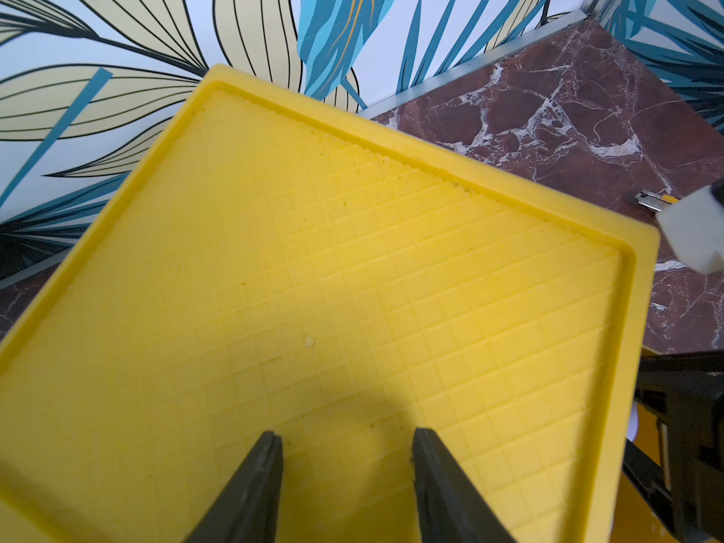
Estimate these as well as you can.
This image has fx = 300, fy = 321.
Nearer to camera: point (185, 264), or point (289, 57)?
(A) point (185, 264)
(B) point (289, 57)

A

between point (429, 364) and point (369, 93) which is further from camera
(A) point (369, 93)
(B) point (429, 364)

A

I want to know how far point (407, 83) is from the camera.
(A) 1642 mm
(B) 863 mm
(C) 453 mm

C

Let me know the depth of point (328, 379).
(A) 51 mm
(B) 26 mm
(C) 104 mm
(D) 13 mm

C

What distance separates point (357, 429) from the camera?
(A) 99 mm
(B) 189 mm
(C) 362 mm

A

